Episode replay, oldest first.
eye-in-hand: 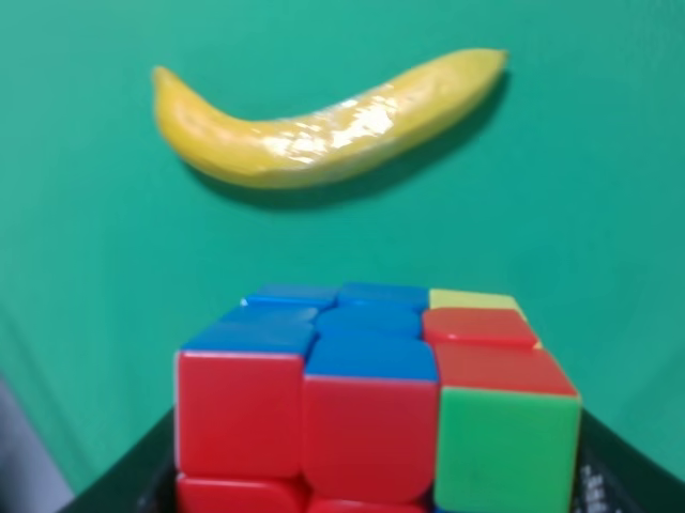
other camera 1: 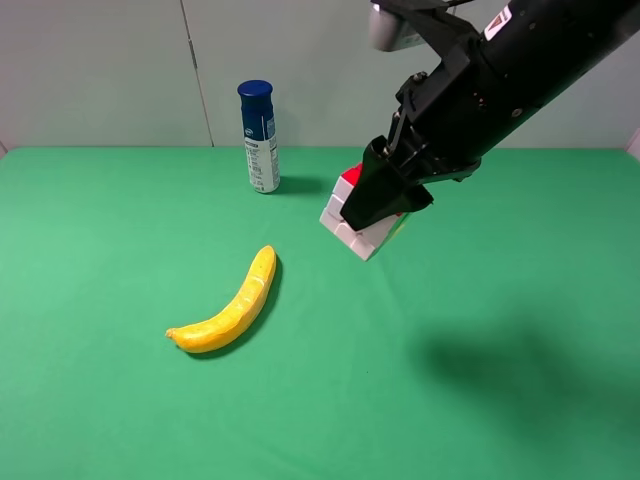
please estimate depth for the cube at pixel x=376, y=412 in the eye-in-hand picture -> 0.090 m
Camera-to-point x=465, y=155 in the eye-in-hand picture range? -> 0.314 m
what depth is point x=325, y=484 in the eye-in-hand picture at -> 0.093 m
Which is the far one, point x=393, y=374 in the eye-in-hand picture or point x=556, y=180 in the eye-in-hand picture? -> Point x=556, y=180 in the eye-in-hand picture
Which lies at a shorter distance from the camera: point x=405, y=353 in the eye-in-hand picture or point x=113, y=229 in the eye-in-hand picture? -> Point x=405, y=353 in the eye-in-hand picture
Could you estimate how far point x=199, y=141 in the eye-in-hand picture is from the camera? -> 0.299 m
